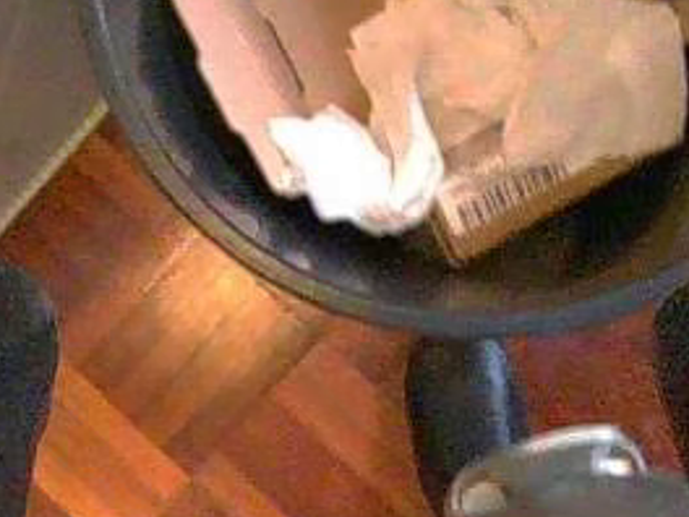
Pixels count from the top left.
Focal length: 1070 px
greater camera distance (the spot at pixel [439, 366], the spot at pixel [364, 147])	The spot at pixel [439, 366]
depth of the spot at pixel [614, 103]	470 mm
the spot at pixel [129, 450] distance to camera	680 mm
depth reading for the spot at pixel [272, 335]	671 mm
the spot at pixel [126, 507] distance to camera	681 mm
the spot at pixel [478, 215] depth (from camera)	483 mm
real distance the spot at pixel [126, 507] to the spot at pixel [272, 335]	148 mm
